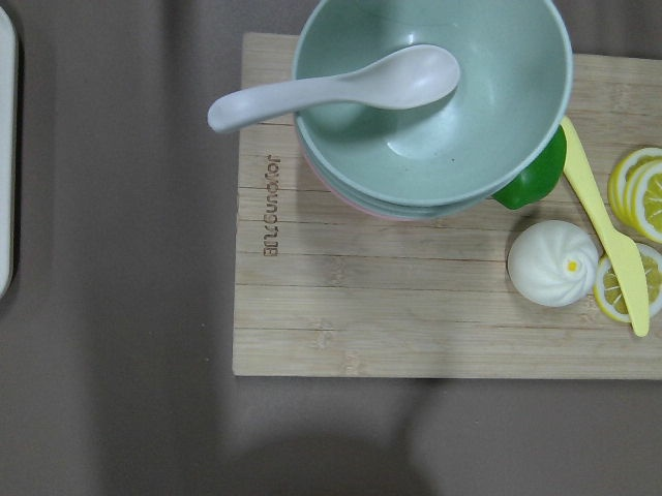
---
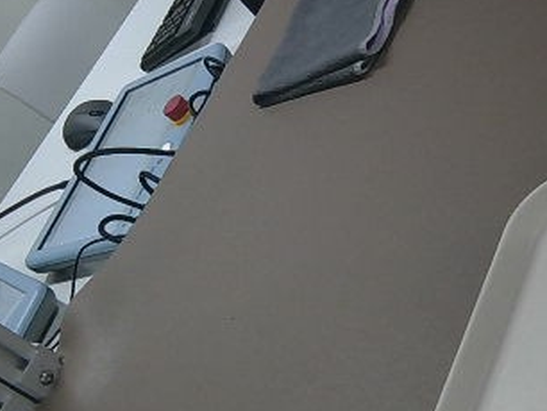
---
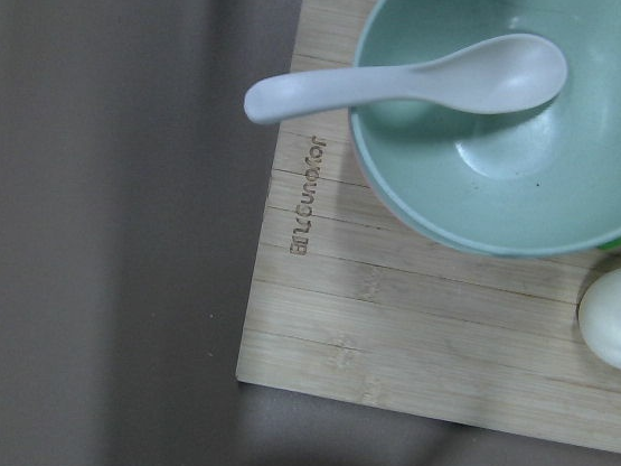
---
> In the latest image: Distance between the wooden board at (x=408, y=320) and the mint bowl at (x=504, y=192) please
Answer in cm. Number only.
10.8
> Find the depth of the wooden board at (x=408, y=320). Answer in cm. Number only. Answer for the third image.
31.9
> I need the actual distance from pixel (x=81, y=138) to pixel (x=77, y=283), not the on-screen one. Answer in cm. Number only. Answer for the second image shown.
33.0
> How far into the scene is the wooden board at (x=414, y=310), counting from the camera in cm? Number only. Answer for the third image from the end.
35.1
